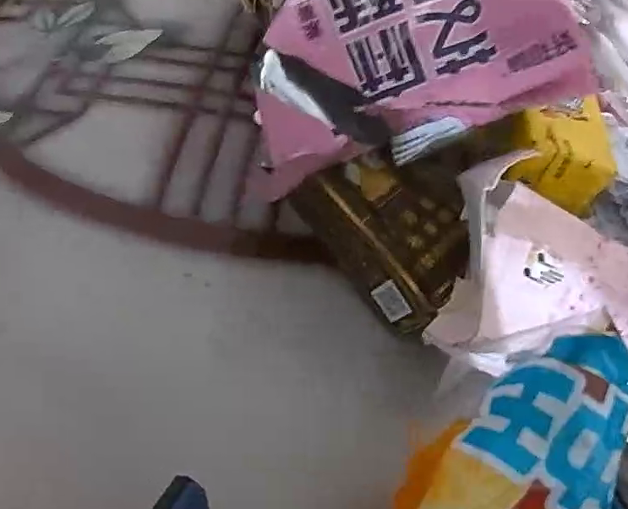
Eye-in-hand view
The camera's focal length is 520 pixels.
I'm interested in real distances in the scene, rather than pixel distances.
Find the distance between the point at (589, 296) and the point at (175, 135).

16.3 cm.

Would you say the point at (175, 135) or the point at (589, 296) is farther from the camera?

The point at (175, 135).

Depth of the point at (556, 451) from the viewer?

7.7 cm.

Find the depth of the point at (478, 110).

12.8 cm.

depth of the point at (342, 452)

14.6 cm.

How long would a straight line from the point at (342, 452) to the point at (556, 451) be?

8.1 cm.

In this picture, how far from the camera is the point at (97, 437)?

13.5 cm.

